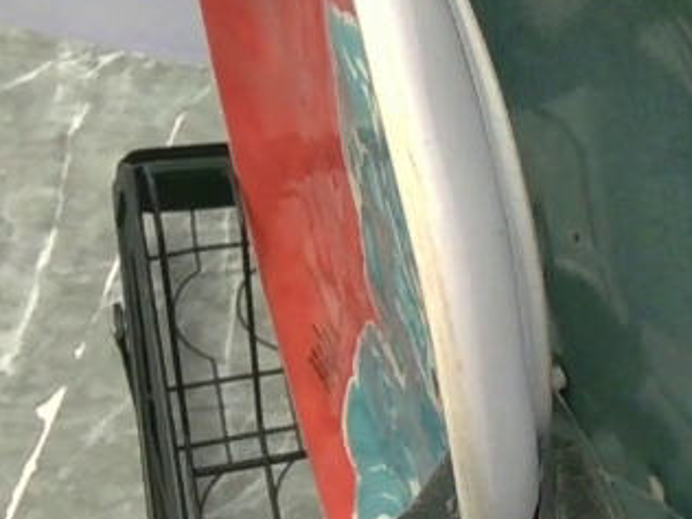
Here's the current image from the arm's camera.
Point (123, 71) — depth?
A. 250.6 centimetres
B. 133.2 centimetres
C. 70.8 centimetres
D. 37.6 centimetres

C.

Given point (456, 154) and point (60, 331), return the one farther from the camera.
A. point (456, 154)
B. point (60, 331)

B.

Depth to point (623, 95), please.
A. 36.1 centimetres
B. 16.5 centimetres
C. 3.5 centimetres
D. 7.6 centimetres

B.

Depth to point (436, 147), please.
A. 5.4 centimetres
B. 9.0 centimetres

B.

